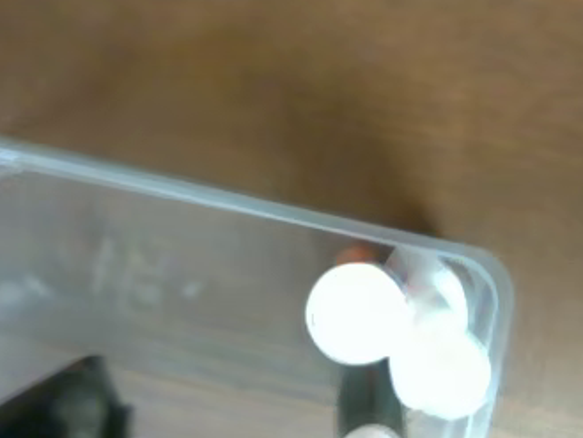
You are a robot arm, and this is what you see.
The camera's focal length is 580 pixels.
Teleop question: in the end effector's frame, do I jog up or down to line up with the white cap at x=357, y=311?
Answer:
The gripper should go down.
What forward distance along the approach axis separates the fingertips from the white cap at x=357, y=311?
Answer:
About 0.092 m along the axis.
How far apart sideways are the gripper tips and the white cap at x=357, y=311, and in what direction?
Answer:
Close to 0.006 m to the left.
